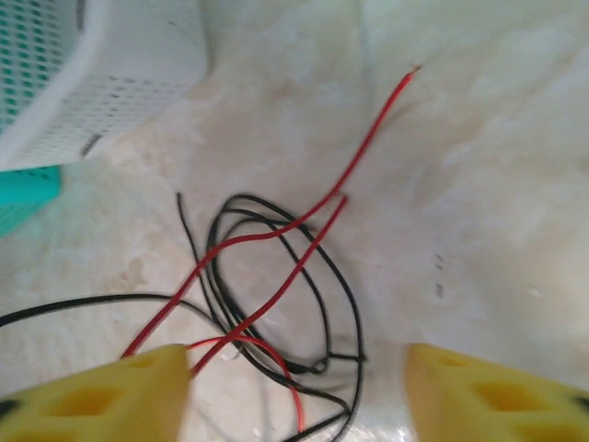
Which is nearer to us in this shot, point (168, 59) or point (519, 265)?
point (519, 265)
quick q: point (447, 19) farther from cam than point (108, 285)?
no
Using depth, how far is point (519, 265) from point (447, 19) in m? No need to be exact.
0.12
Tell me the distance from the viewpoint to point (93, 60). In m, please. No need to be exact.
0.17
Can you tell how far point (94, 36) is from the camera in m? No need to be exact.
0.17
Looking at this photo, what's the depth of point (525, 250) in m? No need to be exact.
0.16
